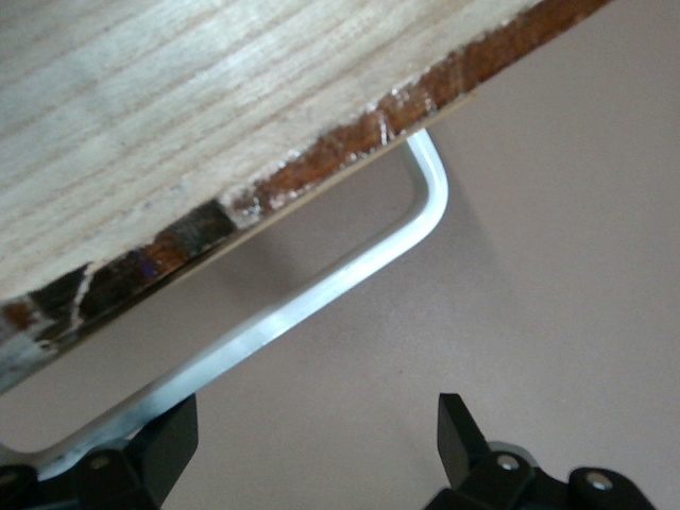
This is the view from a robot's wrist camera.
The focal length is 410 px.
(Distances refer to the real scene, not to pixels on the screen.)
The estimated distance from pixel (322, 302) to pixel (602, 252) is 0.28 meters.
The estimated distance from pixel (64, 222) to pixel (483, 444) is 0.13 meters.
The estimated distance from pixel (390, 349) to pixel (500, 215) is 0.12 meters.
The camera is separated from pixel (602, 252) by 0.31 meters.
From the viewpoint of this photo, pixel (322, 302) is 0.13 meters away.
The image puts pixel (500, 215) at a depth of 0.29 meters.
